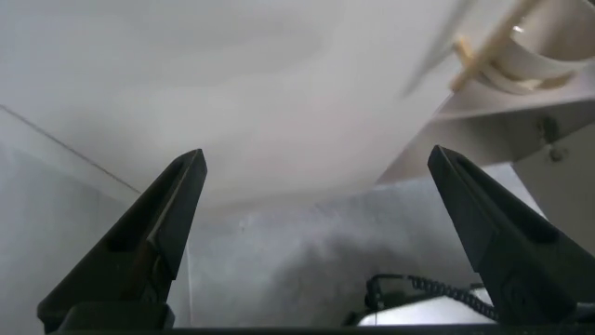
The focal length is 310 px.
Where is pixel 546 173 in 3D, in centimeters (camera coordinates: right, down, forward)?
(52.9, 0.7, 63.4)

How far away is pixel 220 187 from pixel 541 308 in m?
0.42

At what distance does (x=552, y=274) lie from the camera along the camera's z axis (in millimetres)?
68

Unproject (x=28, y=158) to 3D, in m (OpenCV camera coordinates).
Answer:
(-0.228, -0.010, 0.257)

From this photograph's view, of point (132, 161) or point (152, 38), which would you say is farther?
point (132, 161)

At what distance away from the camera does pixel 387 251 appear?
2.425ft

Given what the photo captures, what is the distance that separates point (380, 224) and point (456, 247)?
0.20 metres

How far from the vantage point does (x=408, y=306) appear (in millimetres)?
487

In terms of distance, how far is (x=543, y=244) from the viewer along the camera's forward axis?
0.250 feet

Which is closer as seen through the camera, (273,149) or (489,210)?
(489,210)

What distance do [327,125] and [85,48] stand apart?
0.22 metres

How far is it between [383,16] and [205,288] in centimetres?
65.9

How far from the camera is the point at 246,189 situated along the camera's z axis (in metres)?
0.49

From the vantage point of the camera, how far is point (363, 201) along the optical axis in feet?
2.55

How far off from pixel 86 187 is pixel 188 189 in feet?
0.99

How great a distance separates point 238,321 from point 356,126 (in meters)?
0.54

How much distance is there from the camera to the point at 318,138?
35.3 centimetres

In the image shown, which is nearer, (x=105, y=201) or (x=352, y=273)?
(x=105, y=201)

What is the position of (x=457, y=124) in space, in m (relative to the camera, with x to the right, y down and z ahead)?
(0.388, -0.110, 0.724)

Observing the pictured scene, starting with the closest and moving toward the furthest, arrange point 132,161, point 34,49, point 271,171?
point 34,49, point 132,161, point 271,171

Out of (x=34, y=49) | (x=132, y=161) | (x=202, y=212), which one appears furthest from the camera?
(x=202, y=212)

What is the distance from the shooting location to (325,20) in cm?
18.5

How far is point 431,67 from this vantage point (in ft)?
0.86
